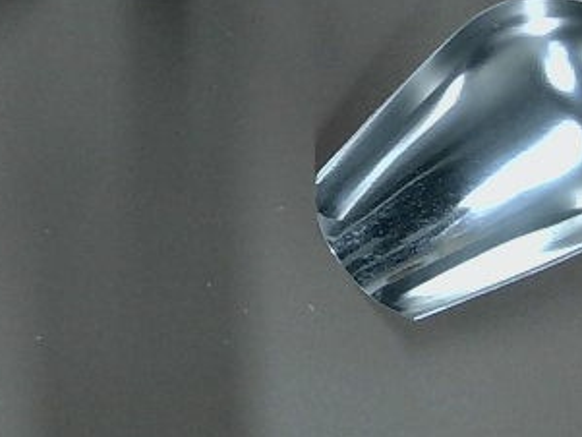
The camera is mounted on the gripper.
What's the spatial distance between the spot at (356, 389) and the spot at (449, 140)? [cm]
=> 10.9
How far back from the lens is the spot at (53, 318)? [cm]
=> 38.2
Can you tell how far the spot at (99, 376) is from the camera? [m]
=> 0.382
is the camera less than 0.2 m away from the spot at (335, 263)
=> no
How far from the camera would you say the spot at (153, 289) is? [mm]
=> 379
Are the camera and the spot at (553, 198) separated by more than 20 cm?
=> yes
